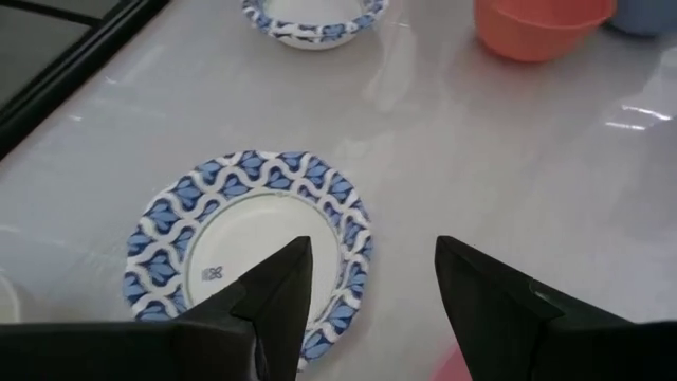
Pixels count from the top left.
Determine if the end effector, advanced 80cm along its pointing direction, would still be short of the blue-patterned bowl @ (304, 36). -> No
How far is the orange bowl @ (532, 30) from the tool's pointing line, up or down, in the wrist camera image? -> 10.0cm up
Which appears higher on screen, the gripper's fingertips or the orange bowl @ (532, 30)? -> The orange bowl @ (532, 30)
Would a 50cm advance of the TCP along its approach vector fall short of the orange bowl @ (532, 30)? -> No
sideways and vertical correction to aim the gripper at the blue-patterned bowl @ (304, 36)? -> 5.9cm to the left, then 9.5cm up
